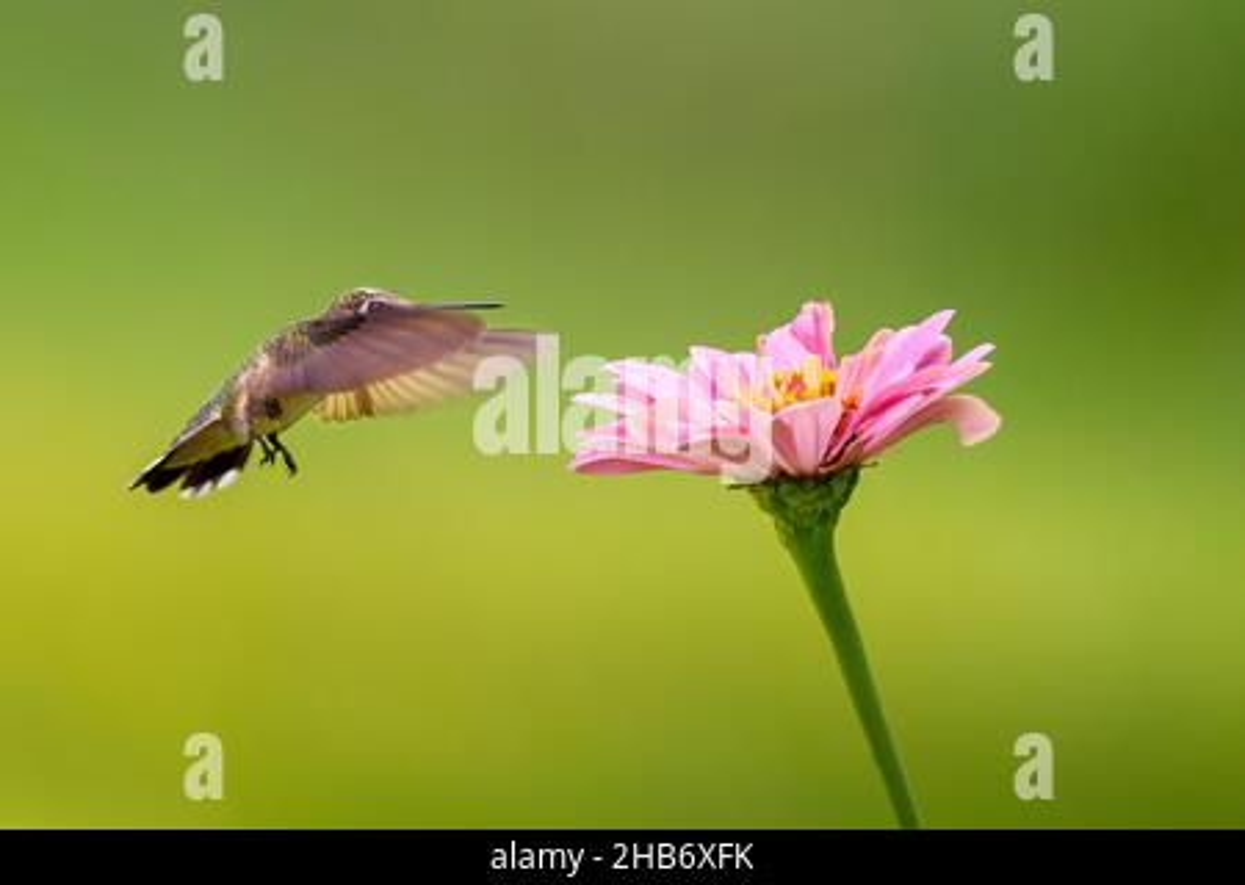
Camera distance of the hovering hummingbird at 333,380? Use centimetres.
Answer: 59.0
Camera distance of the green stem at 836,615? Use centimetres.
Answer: 49.6
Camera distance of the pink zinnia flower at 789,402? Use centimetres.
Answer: 52.0
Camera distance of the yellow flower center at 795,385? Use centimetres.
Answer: 52.3
